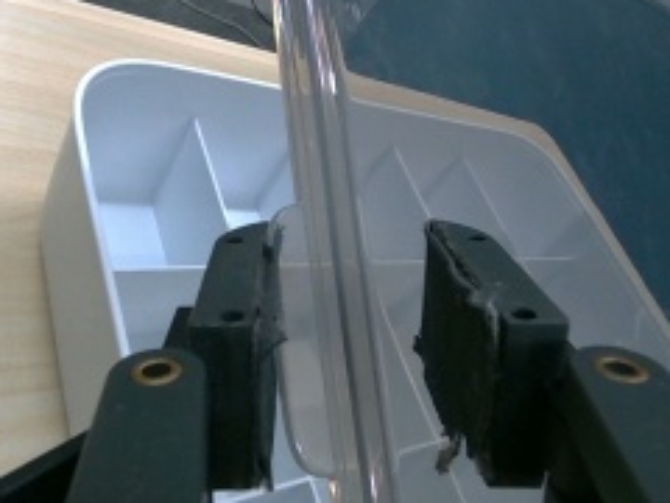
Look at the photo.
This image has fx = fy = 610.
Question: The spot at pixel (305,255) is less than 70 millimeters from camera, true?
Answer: No

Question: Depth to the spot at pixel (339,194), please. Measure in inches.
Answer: 4.0 inches.

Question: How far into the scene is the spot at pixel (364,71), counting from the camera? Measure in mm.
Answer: Around 142 millimeters.

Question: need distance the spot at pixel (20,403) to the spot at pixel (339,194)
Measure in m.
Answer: Somewhere around 0.168 meters.

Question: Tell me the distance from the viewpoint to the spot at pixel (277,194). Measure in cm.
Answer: 32.3 centimeters, roughly.

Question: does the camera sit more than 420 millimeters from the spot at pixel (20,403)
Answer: No

